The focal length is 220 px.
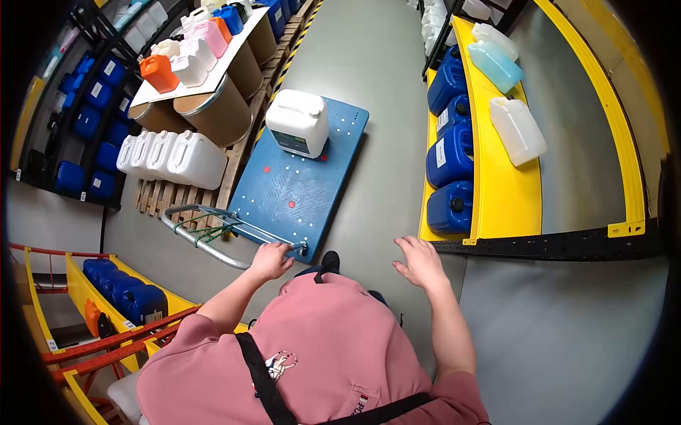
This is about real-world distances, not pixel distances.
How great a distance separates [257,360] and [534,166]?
3.771 feet

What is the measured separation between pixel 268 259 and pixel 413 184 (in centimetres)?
131.7

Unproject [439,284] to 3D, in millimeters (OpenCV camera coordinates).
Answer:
(199, 157, 403)

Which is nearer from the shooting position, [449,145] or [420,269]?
[420,269]

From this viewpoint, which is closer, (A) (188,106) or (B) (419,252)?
(B) (419,252)

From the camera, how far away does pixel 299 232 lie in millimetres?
1289

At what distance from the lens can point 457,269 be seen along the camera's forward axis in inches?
55.88

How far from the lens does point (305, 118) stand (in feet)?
3.149

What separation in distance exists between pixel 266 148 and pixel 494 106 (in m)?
1.337

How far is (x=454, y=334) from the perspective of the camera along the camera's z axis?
0.337 m

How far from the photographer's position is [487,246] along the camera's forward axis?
574 millimetres

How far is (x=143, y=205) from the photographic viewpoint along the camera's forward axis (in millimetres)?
1364

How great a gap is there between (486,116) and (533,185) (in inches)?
14.35

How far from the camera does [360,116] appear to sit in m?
1.419

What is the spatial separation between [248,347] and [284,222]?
1.137 meters

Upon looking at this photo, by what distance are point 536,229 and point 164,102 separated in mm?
2222

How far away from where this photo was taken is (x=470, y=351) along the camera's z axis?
1.006ft

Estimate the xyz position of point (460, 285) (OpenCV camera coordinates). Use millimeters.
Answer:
(885, 585, 1408)

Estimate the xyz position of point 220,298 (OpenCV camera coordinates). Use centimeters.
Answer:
(-26.0, 19.1, 38.2)

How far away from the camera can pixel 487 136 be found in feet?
2.301
